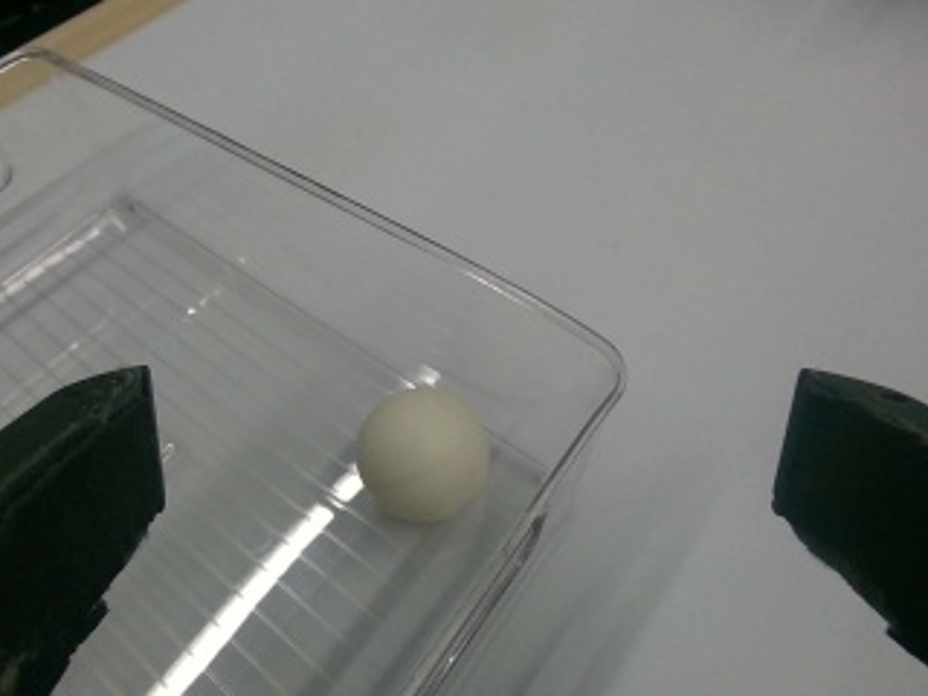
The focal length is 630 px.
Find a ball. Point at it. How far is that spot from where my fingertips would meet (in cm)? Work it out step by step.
Where the fingertips would meet: pixel (465, 389), depth ≈ 11.4 cm
Ball: pixel (427, 453), depth ≈ 18.0 cm
Ahead = object depth - fingertip depth = 18.0 - 11.4 = 6.6 cm
Right of the fingertips ≈ -0.5 cm
Down from the fingertips ≈ 2.3 cm
Straight-line distance = sqrt(ahead^2 + right^2 + down^2) = sqrt(6.6^2 + (-0.5)^2 + 2.3^2) = 7.0 cm
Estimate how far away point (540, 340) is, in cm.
24.9
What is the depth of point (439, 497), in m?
0.182
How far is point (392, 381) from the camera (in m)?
0.242
